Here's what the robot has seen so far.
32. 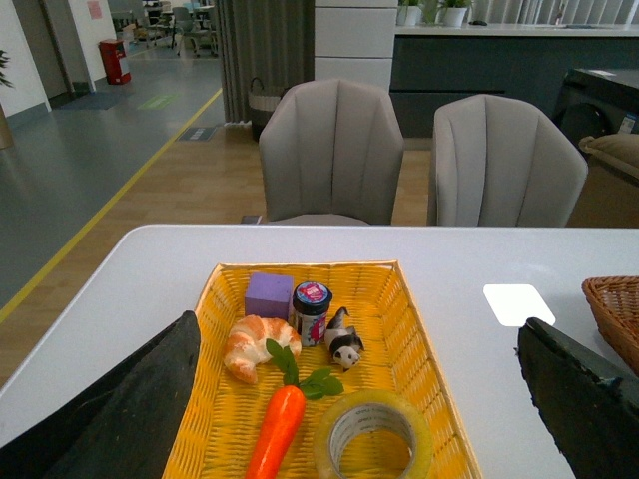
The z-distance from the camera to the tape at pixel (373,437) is 42.7 cm.
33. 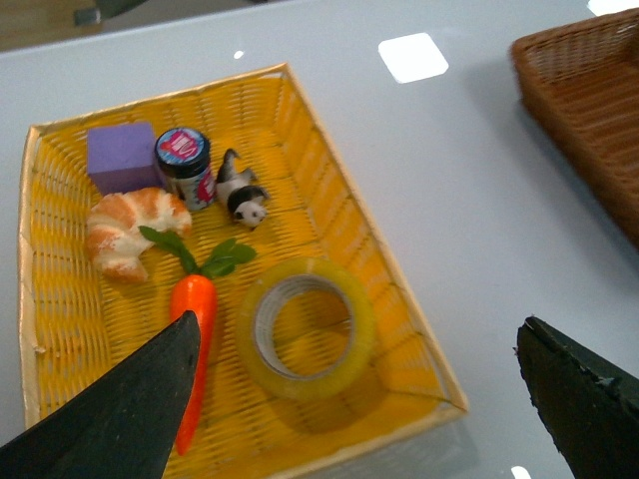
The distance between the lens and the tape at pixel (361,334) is 29.5 cm.
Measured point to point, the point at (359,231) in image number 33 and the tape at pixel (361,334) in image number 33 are 10.3 cm apart.
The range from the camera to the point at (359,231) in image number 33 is 36.1 cm.
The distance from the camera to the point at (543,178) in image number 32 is 110.3 cm.
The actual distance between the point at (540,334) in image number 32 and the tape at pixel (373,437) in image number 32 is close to 38.4 cm.
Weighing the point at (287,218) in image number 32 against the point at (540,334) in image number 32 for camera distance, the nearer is the point at (540,334) in image number 32.
